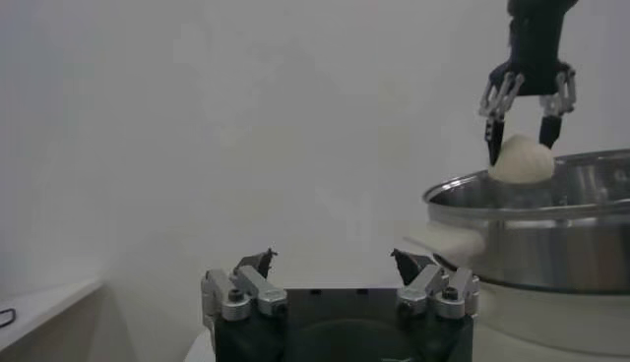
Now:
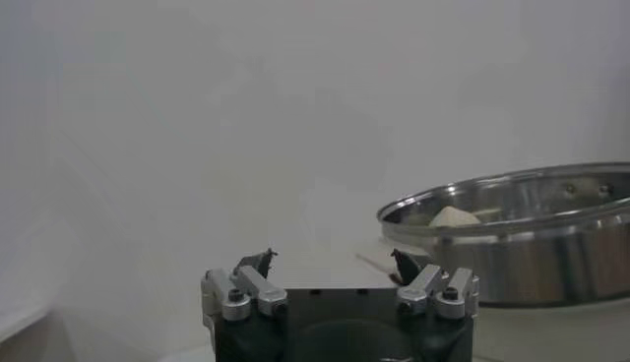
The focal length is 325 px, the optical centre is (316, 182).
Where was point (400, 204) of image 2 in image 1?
[445, 186]
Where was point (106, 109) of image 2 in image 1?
[150, 92]
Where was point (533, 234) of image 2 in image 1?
[596, 220]
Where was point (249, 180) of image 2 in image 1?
[286, 162]
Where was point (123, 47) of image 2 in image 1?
[165, 31]
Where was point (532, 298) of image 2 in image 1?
[590, 285]
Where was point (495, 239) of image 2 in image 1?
[553, 224]
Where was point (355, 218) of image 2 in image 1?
[390, 202]
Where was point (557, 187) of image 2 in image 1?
[614, 172]
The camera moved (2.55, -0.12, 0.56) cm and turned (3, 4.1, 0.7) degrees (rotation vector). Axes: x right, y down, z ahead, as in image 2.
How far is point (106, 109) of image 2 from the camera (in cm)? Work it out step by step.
Match in image 1: (150, 92)
Lens distortion: small
With the camera's turn undone = (150, 92) rotated by (-3, -4.1, -0.7) degrees = (121, 109)
Shift in x = 121 - 106 = 15 px
Pixels from centre = 121 - 316 = -195 px
Depth = (focal length * move right - pixels from centre * move ahead) / shift = (325 * 2.55 - (-195) * 0.56) / 15 = (828.75 - (-109.2)) / 15 = 937.95 / 15 = 62.5 cm
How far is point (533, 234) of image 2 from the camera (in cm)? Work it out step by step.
Match in image 1: (596, 220)
Lens distortion: small
With the camera's turn undone = (596, 220) rotated by (-3, -4.1, -0.7) degrees = (560, 232)
Shift in x = 560 - 533 = 27 px
Pixels from centre = 560 - 316 = 244 px
Depth = (focal length * move right - pixels from centre * move ahead) / shift = (325 * 2.55 - 244 * 0.56) / 27 = (828.75 - 136.64) / 27 = 692.11 / 27 = 25.6 cm
